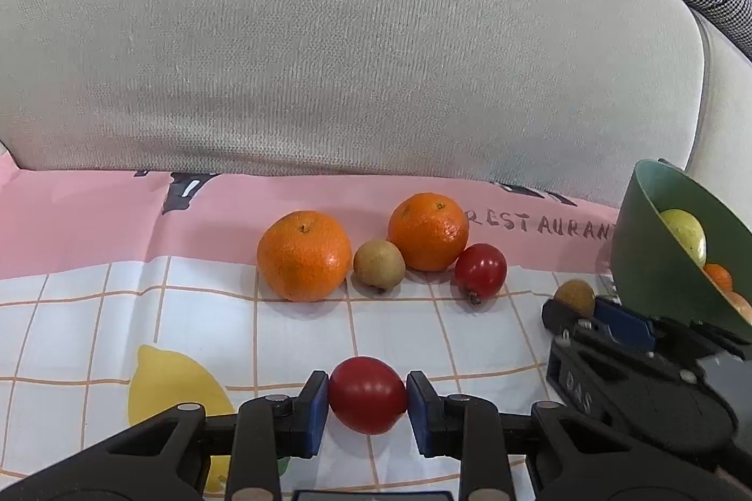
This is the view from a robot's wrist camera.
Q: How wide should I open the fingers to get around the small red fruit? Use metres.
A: ~0.029 m
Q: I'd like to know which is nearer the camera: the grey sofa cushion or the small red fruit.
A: the small red fruit
